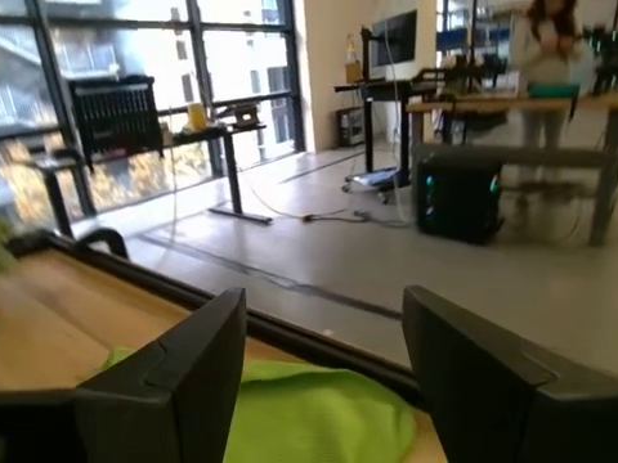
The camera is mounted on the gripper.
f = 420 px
<question>Work out how far the surface at (506, 187) is from the camera's viewpoint. Tell me briefly.</question>
<answer>Close to 3.01 metres.</answer>
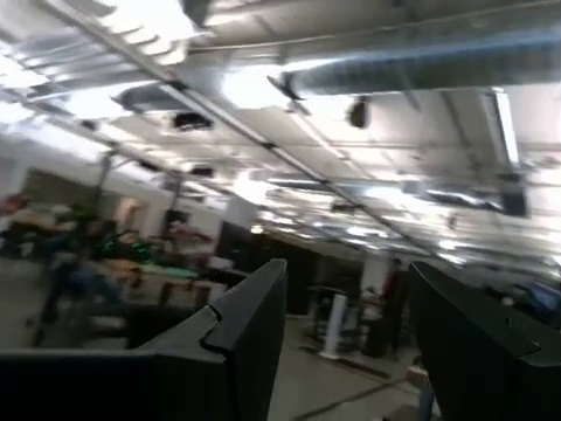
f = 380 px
<question>Work out how far the surface at (239, 190) is from the camera's viewpoint. Tell me briefly.</question>
<answer>Close to 4.85 metres.</answer>
